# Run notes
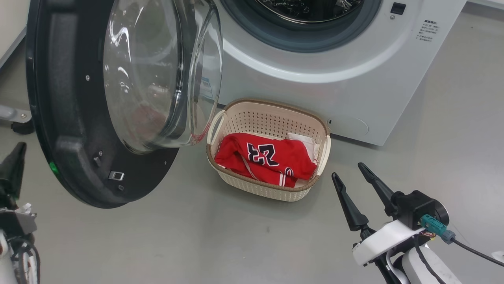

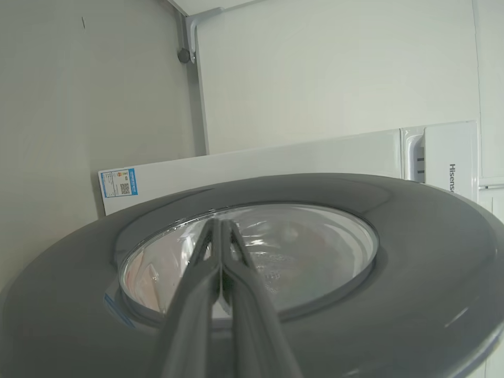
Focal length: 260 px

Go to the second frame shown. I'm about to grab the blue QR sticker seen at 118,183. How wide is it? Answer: It's about 6.4 cm across.
